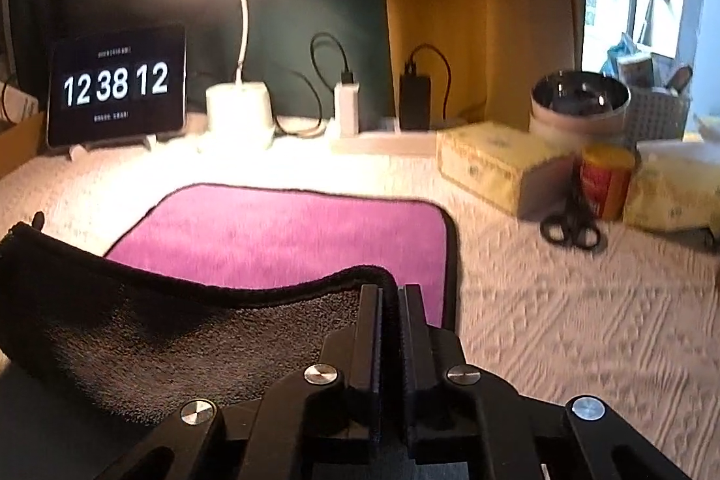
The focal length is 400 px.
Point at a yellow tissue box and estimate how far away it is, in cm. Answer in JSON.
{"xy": [514, 171], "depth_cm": 35.4}
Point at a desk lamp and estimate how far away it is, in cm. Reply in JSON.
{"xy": [239, 109], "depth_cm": 51.1}
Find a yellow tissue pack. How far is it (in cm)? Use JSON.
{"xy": [674, 194], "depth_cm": 30.6}
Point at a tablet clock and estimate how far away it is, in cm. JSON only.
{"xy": [119, 85], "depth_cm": 50.1}
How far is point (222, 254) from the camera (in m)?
0.309
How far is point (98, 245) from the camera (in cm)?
30.8
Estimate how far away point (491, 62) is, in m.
0.494
